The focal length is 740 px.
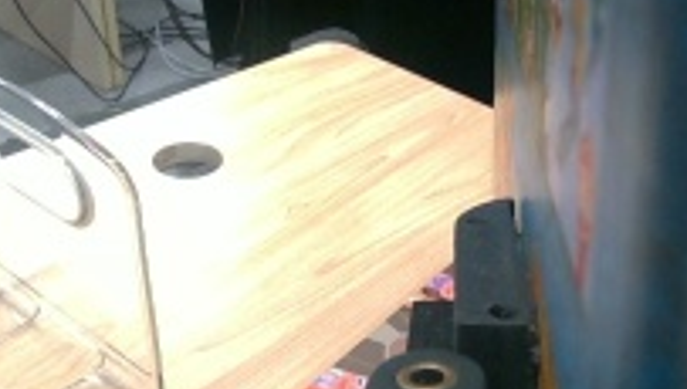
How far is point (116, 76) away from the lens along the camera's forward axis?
182.6 cm

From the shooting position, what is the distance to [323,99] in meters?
0.659

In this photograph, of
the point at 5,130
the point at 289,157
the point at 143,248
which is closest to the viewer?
the point at 143,248

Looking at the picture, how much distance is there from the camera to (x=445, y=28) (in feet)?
5.333

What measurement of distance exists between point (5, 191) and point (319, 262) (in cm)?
18.1

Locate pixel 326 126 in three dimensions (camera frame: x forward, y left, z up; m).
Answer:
(0.623, 0.012, 0.056)

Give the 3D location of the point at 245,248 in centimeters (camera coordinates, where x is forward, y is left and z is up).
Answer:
(49.0, 6.1, -3.5)

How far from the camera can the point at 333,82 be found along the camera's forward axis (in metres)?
0.689

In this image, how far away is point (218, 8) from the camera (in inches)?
63.81

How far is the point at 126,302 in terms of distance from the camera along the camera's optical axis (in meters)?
0.346

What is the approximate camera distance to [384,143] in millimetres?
605

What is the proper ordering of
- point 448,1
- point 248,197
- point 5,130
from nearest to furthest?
point 5,130, point 248,197, point 448,1

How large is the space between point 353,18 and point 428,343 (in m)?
1.811

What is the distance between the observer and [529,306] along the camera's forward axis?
0.094 meters

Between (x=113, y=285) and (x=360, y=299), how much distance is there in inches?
6.12

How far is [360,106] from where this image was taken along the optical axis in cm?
65.7

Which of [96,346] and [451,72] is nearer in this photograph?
[96,346]

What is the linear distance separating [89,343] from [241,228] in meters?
0.133

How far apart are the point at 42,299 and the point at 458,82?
4.398 ft

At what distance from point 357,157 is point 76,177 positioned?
11.30 inches

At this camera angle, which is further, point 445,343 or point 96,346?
point 96,346

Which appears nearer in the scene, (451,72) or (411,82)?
(411,82)

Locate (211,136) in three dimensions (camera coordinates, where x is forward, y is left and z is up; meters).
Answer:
(0.599, 0.100, 0.044)
